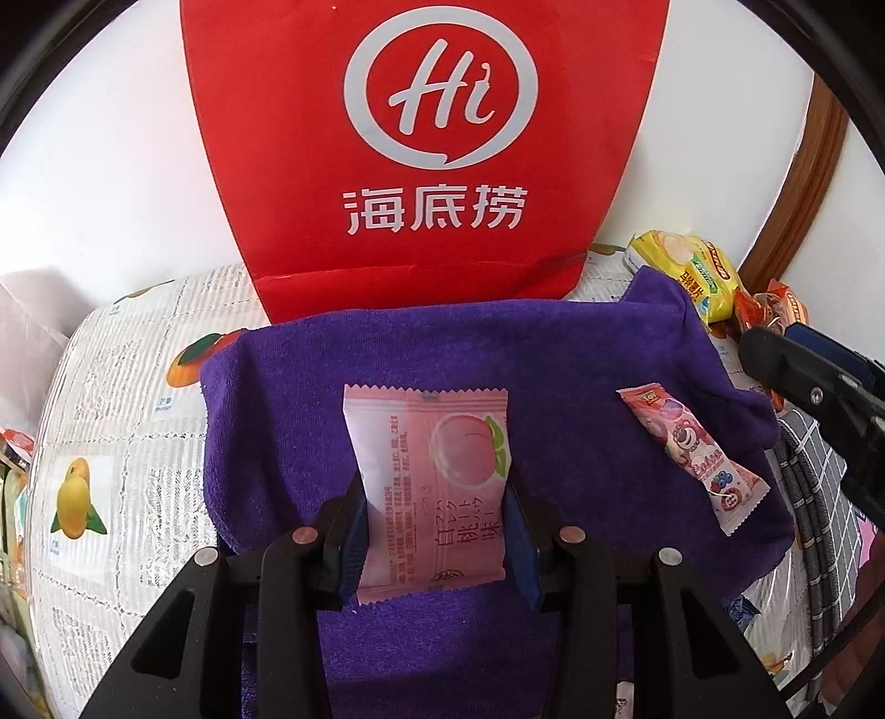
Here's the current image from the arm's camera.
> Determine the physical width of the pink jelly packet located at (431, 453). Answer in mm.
Looks like 42 mm.
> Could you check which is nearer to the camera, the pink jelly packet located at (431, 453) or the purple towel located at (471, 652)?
Going with the pink jelly packet.
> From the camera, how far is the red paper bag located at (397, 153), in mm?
I'd estimate 129 mm.
